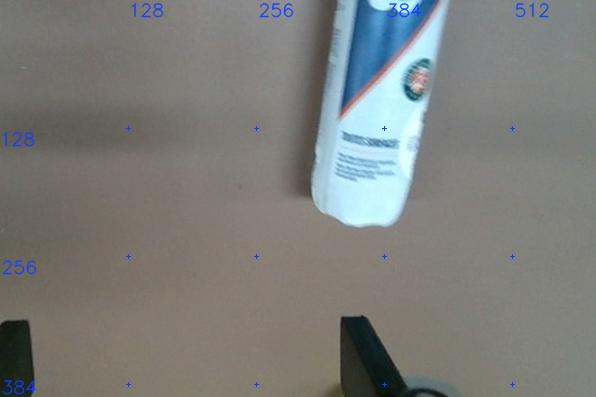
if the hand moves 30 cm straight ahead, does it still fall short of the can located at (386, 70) No
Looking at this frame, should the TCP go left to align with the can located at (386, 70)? No
